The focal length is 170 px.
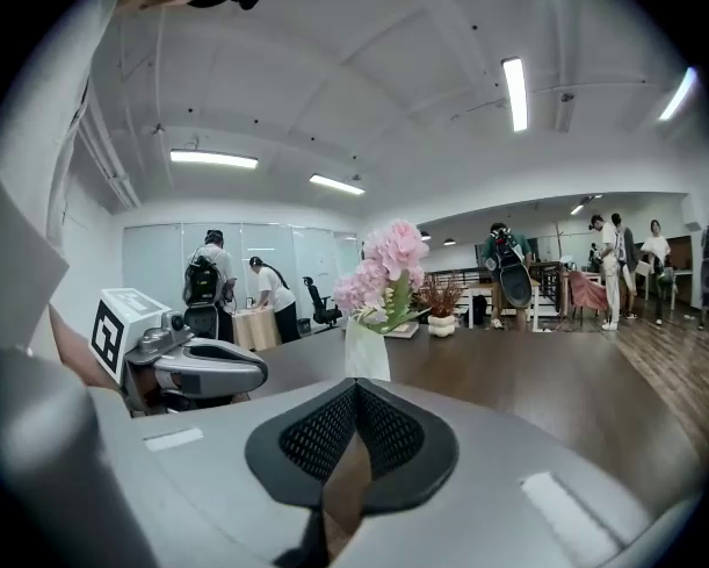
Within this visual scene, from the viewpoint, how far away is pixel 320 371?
49.7 cm

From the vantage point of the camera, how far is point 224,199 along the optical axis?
286.8cm

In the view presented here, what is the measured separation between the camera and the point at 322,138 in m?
2.782

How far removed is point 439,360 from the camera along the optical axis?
46.2 centimetres

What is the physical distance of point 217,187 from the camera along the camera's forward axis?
2.770m

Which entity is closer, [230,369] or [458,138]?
[230,369]

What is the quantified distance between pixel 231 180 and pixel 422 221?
14.053 ft

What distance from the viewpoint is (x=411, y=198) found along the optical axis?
12.717 feet

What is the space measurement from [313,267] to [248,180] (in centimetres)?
245.4

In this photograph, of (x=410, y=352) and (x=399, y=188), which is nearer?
(x=410, y=352)

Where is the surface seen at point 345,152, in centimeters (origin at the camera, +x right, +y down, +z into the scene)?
(-20.3, -278.6, 324.5)

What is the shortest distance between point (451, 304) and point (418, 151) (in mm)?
4144

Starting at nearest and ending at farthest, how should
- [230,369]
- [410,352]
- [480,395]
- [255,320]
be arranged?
[230,369], [480,395], [410,352], [255,320]

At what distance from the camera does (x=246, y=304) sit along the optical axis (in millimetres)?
2966

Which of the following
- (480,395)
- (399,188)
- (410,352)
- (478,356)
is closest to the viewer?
(480,395)

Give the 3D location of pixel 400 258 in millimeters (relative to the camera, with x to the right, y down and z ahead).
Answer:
(57, -31, 209)

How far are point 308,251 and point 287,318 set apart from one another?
202.4 cm

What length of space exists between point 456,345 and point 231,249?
3.713 metres

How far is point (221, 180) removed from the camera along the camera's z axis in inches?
110.51

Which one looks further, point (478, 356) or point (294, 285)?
point (294, 285)

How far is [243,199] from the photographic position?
3112 millimetres

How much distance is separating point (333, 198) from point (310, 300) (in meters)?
2.836

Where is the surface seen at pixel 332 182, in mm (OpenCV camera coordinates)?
(-405, -1846, 2956)
